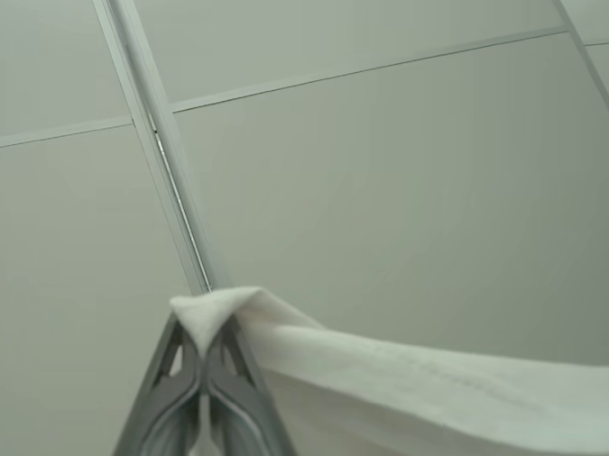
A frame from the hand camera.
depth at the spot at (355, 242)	34 inches
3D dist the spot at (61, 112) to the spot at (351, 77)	23 inches
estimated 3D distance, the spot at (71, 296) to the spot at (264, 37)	25 inches
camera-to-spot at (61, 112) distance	28 inches
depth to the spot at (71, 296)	24 inches
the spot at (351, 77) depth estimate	39 inches
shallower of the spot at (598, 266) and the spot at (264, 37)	the spot at (264, 37)
